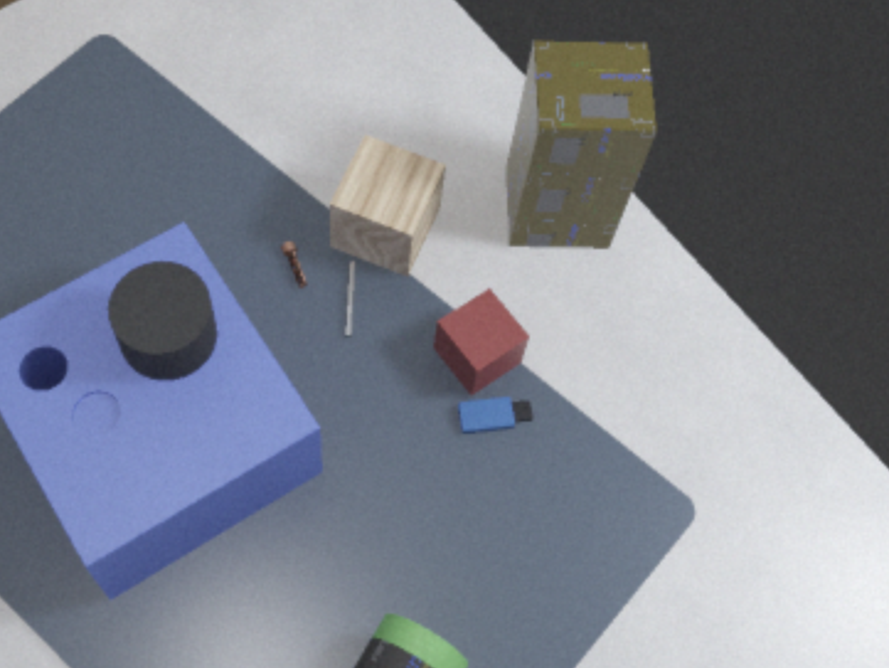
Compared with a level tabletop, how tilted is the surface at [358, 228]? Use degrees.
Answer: 89
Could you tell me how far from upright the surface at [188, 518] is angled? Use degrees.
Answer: 1
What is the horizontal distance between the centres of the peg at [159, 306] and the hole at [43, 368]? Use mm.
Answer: 70
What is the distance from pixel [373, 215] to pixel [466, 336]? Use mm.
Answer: 93
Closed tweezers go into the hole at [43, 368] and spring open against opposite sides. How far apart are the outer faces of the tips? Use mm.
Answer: 27
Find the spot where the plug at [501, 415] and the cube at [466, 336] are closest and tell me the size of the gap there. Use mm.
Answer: 5
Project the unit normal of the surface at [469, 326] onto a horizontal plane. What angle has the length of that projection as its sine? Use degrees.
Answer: 0
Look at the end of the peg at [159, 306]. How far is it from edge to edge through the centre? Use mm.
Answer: 54
